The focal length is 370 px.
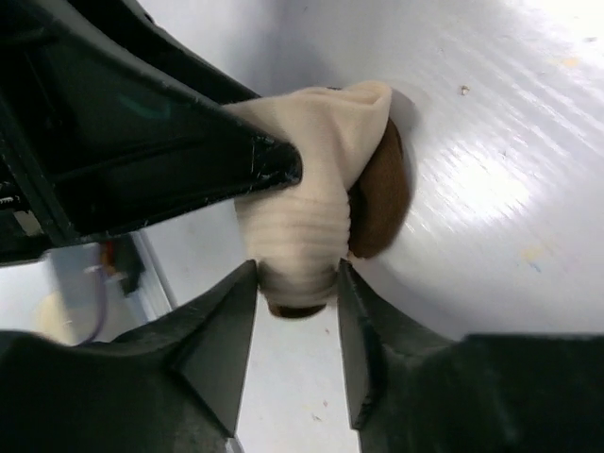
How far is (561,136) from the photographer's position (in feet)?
0.344

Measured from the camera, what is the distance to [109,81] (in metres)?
0.113

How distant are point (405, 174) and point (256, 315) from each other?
14.0cm

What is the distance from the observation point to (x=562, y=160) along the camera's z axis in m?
0.106

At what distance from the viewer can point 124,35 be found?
0.149m

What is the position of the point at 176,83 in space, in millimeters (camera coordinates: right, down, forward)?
(-44, -46, 121)

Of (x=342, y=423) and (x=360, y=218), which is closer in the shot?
(x=360, y=218)

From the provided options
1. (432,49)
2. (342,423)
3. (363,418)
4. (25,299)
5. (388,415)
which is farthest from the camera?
(25,299)

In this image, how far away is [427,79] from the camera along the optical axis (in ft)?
0.430

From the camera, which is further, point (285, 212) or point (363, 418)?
point (285, 212)

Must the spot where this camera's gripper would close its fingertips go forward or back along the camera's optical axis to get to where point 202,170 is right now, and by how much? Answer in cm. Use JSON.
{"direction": "back", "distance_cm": 1.9}

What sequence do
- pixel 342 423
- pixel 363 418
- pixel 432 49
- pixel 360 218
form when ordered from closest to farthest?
1. pixel 363 418
2. pixel 432 49
3. pixel 360 218
4. pixel 342 423

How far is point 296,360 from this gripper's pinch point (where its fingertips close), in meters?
0.086

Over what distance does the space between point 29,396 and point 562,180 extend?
126 millimetres

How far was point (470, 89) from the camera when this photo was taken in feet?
0.398

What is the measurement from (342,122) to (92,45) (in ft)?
0.258

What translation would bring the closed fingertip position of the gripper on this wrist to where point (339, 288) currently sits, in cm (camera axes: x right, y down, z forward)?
(1.7, 0.6, -0.5)

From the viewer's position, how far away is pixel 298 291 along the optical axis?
0.143 meters

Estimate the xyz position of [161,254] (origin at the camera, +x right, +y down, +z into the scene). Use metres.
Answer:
(-0.134, 0.027, 0.335)

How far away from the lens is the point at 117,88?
0.114 metres

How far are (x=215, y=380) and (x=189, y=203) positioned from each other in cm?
6.4

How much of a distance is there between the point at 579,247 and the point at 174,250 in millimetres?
284

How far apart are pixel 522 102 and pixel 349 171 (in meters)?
0.059

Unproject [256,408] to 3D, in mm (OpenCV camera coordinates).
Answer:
(-37, 126, 253)

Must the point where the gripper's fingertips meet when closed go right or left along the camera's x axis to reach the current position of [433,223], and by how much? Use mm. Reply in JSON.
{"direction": "right", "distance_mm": 51}

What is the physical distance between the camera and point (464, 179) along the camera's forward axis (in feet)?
0.416
